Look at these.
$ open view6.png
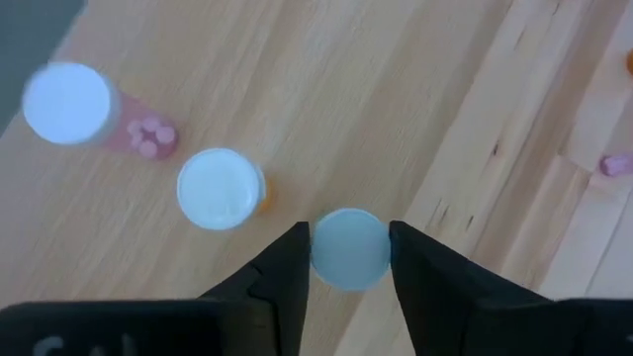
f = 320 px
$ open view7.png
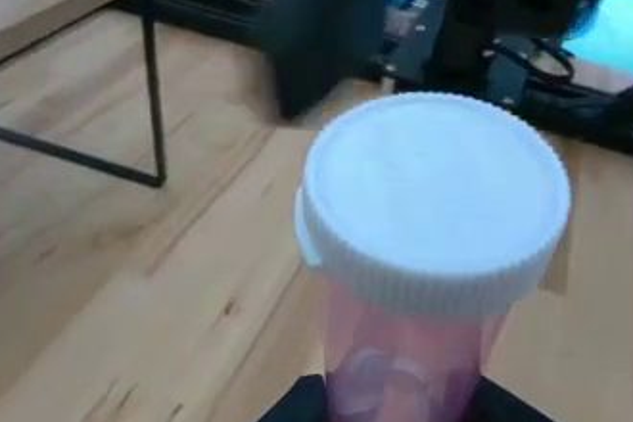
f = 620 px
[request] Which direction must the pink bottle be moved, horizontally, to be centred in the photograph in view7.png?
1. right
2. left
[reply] 2. left
